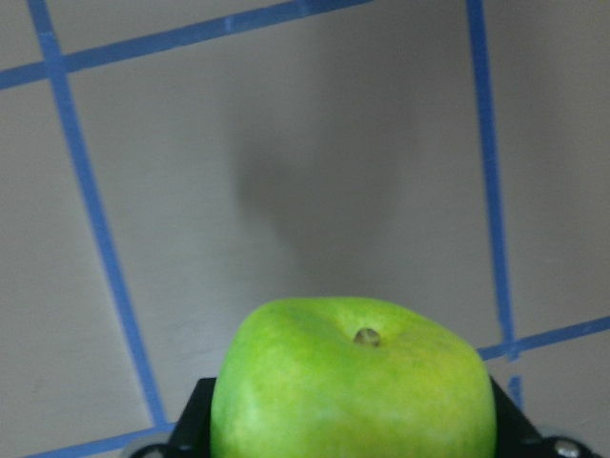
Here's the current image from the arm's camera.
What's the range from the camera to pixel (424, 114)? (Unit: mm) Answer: 266 millimeters
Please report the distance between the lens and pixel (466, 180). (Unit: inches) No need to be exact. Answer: 11 inches
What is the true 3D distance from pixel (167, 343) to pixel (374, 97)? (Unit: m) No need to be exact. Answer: 0.20 meters
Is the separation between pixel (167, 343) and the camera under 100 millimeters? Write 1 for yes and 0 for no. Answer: 0
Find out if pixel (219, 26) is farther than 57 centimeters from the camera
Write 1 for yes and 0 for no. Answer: 0
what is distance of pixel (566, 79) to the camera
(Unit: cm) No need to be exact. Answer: 27 centimeters
